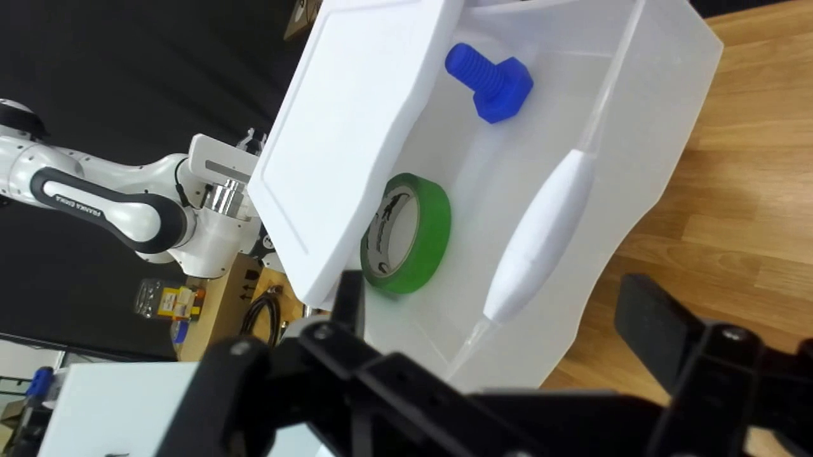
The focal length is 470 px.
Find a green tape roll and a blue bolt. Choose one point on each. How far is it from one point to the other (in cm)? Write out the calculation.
Green tape roll: pixel (399, 278), depth ≈ 38.9 cm
Blue bolt: pixel (500, 83), depth ≈ 35.4 cm
Difference across the image ≈ 17.0 cm
Depth difference = 38.9 - 35.4 = 3.5 cm
Total distance = √(difference across the image² + depth difference²) = √(17.0² + 3.5²) = 17.4 cm
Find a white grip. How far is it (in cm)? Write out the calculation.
Position in the image: (543, 233)
Edges: (496, 321), (586, 154)
Size in the image = √((586 - 496)² + (321 - 154)²) = 190 px
Real size ≈ 8.8 cm
Distance from the camera = focal length × real size / size in the image = 470 × 8.8 / 190 = 21.8 cm
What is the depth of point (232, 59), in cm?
205.8
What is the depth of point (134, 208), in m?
0.78
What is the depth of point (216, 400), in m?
0.09
